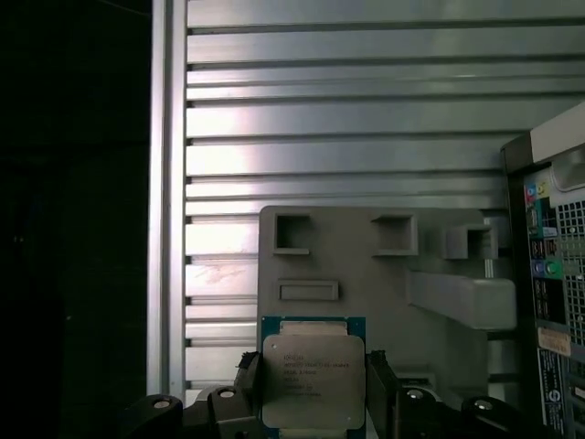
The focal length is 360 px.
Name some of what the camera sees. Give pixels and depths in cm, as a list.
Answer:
- grey plastic holder tray (366, 265): 34.6 cm
- cpu (311, 377): 14.9 cm

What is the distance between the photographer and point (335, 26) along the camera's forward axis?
14.84 inches

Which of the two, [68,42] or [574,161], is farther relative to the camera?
[68,42]

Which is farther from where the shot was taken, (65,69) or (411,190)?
(65,69)

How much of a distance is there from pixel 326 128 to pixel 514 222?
0.655 ft

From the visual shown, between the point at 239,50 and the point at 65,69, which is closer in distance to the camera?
the point at 239,50

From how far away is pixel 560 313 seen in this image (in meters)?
0.297

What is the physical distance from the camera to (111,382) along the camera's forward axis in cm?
114.6

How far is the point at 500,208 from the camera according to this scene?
35.7 cm

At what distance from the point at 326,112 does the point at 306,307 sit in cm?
19.4

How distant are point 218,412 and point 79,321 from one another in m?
1.292

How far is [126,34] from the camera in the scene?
126.5cm

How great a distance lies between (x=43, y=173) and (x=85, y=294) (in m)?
0.440

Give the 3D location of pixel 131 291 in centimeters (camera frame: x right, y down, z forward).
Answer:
(-52.1, 21.7, 117.2)

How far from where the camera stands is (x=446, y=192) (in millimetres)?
359

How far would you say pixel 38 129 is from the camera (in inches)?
48.67

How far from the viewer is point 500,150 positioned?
1.185 ft

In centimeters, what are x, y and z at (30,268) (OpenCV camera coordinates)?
(-86.7, 14.6, 119.2)
